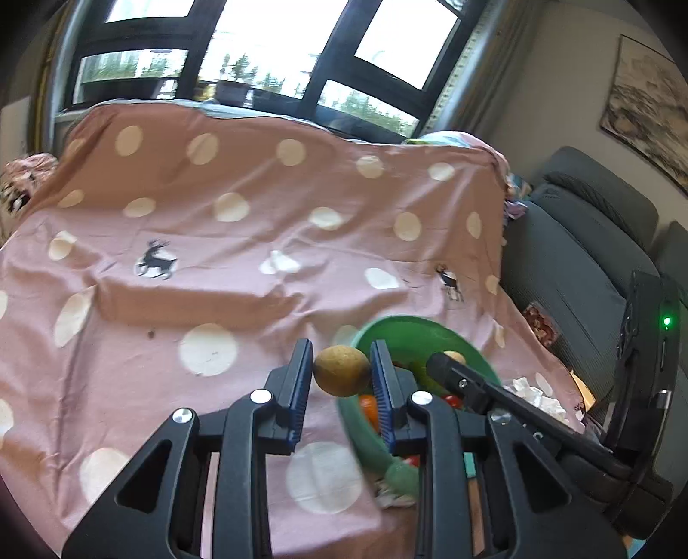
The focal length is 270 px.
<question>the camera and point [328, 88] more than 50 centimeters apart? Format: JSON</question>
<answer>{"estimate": true}</answer>
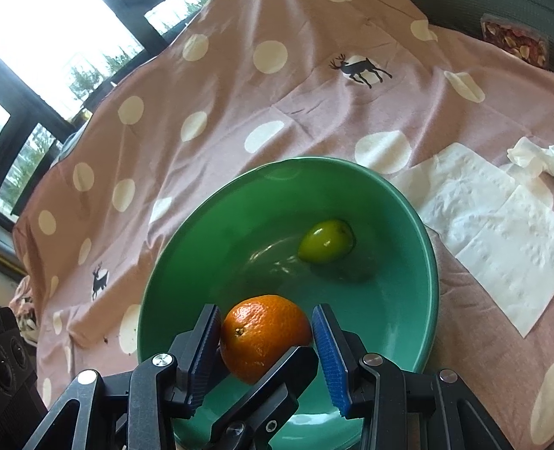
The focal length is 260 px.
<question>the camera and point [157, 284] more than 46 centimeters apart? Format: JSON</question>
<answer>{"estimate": false}</answer>
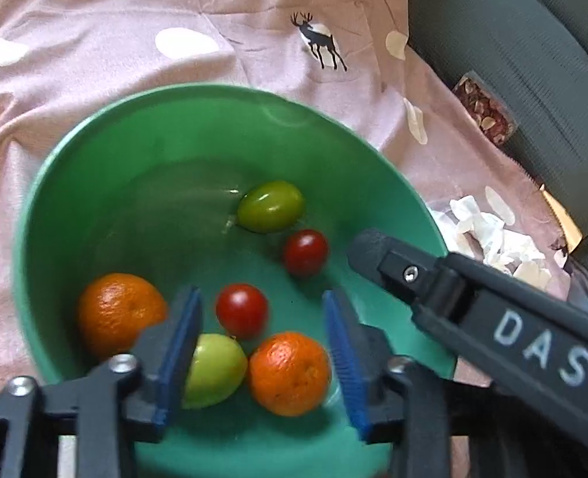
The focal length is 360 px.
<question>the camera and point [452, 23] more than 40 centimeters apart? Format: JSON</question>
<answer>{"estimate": true}</answer>
